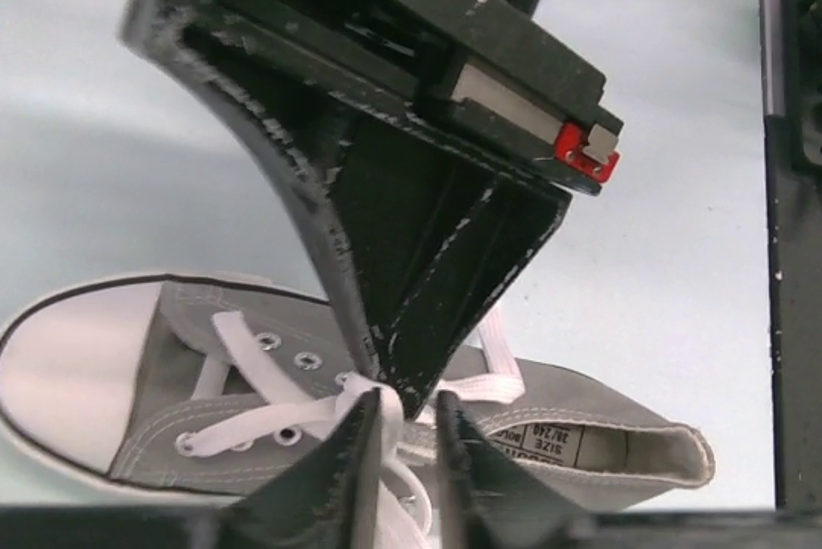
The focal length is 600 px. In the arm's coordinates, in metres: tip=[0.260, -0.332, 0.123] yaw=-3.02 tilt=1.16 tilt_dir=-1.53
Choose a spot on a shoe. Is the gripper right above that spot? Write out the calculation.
Shoe: pixel (140, 382)
Going straight down, the gripper lands at: (394, 420)
Error right in the image ~ -0.082 m
Error up in the image ~ 0.017 m
Image right, in the arm's axes = (cos(yaw), sin(yaw)) = (cos(-3.02), sin(-3.02)) = (-0.993, -0.121)
Image up, in the arm's axes = (-sin(yaw), cos(yaw)) = (0.121, -0.993)
Move = error right * image right + error up * image up = -0.082 * (-0.993, -0.121) + 0.017 * (0.121, -0.993) = (0.083, -0.007) m
Goal = tip + move = (0.260, -0.332) + (0.083, -0.007) = (0.343, -0.339) m
Length of the move = sqrt(0.083**2 + (-0.007)**2) = 0.083 m
Lined up (within 0.02 m)? 0.083 >= 0.02, so no
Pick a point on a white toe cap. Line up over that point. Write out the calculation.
White toe cap: pixel (63, 377)
Going straight down, the gripper lands at: (394, 420)
Error right in the image ~ -0.107 m
Error up in the image ~ 0.018 m
Image right, in the arm's axes = (cos(yaw), sin(yaw)) = (cos(-3.02), sin(-3.02)) = (-0.993, -0.121)
Image up, in the arm's axes = (-sin(yaw), cos(yaw)) = (0.121, -0.993)
Move = error right * image right + error up * image up = -0.107 * (-0.993, -0.121) + 0.018 * (0.121, -0.993) = (0.108, -0.005) m
Goal = tip + move = (0.260, -0.332) + (0.108, -0.005) = (0.368, -0.337) m
Length of the move = sqrt(0.108**2 + (-0.005)**2) = 0.108 m
Lined up already (within 0.02 m)? 0.108 >= 0.02, so no
